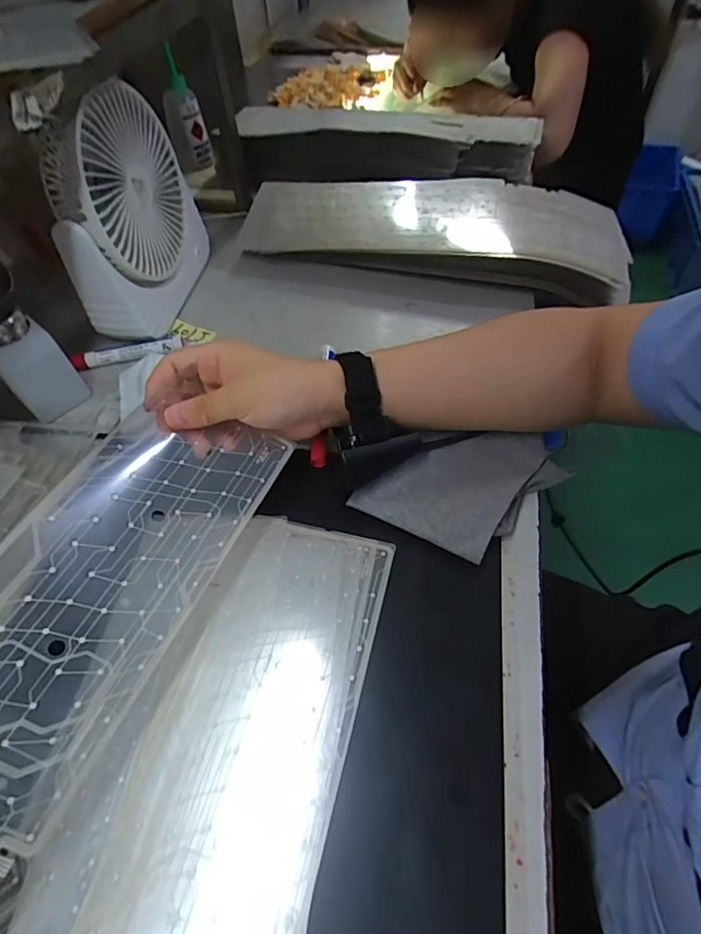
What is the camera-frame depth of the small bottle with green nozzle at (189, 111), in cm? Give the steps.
Edges: (165, 42), (208, 177)
Actual size parallel to the image plane ≈ 21.2 cm
Apparent size = √((208 − 165)² + (177 − 42)²) = 142 px
Focal length ≈ 480 px
Depth = focal length × actual size / apparent size = 480 × 21.2 / 142 = 71.7 cm
